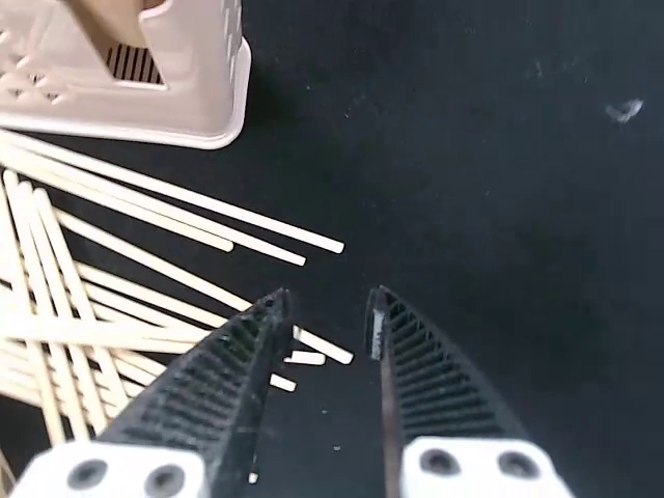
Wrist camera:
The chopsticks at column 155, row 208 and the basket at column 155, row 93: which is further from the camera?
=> The chopsticks.
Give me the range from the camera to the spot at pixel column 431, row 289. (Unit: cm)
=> About 24.9 cm.
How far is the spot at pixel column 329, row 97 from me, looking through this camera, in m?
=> About 0.265 m.
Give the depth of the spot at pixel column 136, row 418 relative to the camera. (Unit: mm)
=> About 89 mm.
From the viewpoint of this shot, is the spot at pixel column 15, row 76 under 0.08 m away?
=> No.
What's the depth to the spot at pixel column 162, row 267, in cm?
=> About 24.0 cm.
